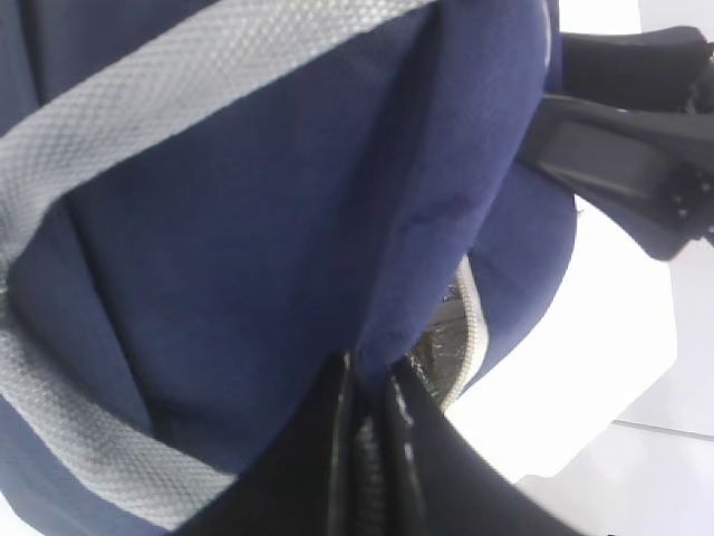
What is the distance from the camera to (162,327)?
0.448 ft

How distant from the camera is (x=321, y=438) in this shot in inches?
3.28

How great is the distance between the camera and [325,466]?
0.076 metres

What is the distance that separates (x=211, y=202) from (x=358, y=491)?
0.073m

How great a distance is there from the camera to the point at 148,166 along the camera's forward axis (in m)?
0.129

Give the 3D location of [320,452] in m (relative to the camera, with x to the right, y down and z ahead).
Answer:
(-0.005, 0.029, 0.079)

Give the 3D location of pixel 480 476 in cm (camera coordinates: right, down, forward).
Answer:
(1.6, 3.0, 7.3)

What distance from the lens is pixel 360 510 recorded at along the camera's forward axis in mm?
94

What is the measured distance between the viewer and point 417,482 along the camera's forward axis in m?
0.072

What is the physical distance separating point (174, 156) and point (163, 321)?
4.0cm

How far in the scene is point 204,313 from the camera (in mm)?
137

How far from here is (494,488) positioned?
0.070 m

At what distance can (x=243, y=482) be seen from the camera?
0.235 ft

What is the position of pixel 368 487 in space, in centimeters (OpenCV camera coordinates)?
(0.2, 4.1, 9.6)
